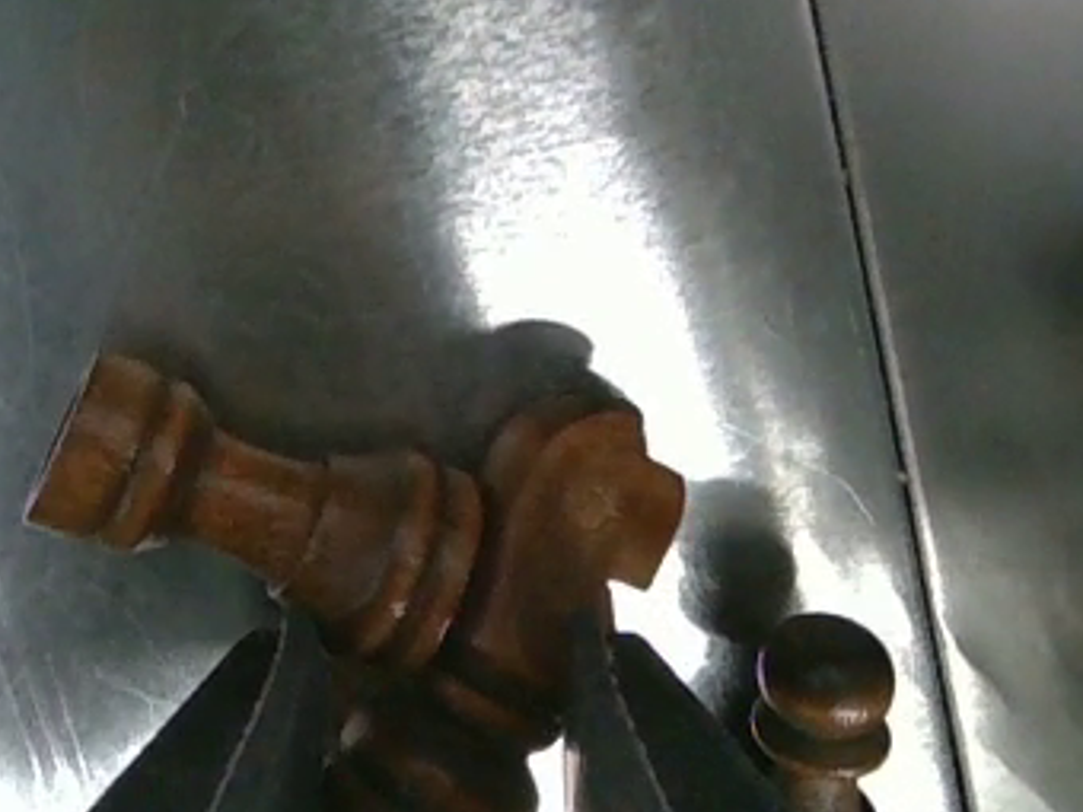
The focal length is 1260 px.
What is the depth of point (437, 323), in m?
0.10
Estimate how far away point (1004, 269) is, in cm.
8.8
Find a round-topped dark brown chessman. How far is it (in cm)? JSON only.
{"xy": [358, 536], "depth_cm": 9.3}
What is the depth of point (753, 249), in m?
0.11
